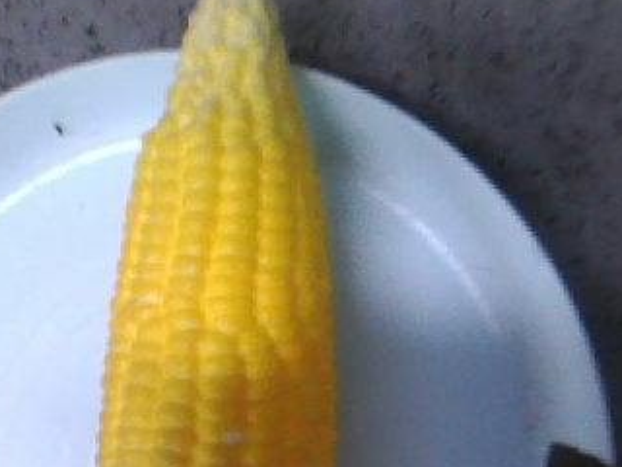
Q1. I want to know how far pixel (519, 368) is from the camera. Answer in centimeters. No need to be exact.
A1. 20 cm.

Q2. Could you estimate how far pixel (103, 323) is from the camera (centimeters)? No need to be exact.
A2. 22 cm.

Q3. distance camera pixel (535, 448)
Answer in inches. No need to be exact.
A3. 8 in.

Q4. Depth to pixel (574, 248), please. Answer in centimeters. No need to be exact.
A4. 21 cm.

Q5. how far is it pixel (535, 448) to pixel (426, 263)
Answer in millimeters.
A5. 44 mm.

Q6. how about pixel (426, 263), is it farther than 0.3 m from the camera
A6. Nope.

